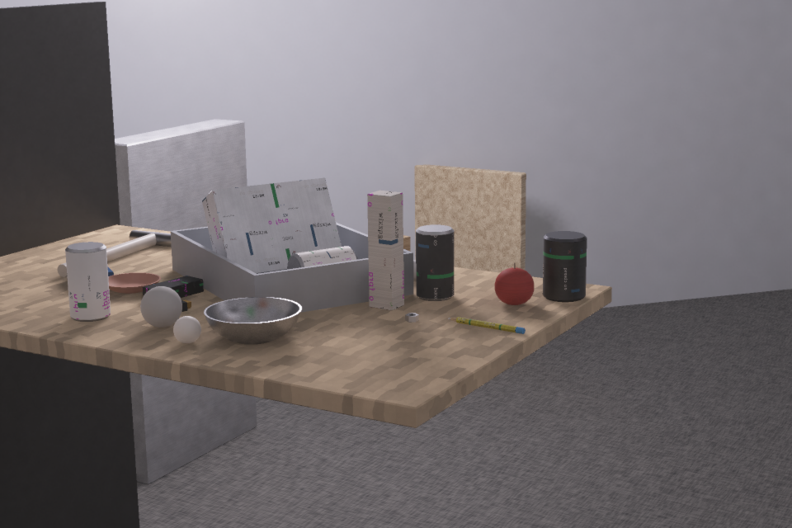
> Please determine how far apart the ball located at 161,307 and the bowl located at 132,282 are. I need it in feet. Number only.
1
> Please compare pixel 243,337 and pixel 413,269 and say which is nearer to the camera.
pixel 243,337
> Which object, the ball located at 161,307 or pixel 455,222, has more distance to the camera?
pixel 455,222
